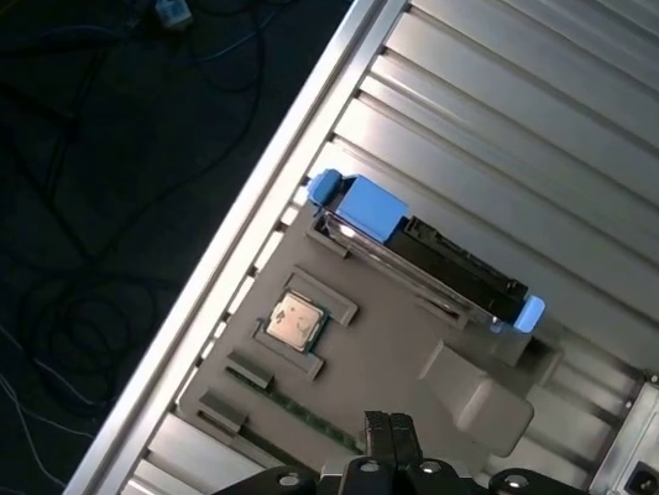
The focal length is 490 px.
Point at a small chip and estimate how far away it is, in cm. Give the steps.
Pixel: (297, 319)
Endpoints: (273, 308), (316, 332)
Apparent size = sqrt((316 - 273)^2 + (332 - 308)^2) = 49 px
Real size: about 3.6 cm
Depth = focal length * real size / apparent size = 490 * 3.6 / 49 = 36.0 cm
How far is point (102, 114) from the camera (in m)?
1.200
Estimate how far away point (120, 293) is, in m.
1.190
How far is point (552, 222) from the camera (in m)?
0.377
